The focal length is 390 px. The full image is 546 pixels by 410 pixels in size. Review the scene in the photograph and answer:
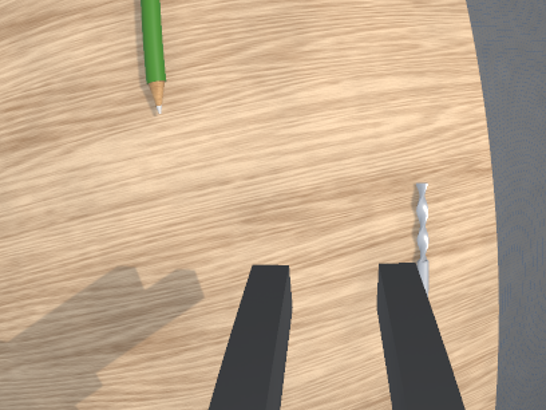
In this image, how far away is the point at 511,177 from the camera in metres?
0.992

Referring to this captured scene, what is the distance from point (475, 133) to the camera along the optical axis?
211 millimetres

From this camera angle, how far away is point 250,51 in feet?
0.611

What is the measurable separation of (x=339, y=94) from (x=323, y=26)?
3.8 centimetres

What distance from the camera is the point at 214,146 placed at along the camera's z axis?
0.192 meters

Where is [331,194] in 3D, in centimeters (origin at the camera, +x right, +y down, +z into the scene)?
(3.1, -0.5, 20.4)

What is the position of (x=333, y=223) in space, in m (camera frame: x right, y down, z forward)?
(0.033, 0.010, 0.207)

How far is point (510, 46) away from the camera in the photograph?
36.38 inches

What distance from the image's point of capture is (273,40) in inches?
7.35

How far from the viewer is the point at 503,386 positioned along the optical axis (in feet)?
3.727

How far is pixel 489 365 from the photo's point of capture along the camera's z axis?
24.4 cm

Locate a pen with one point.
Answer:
(151, 14)
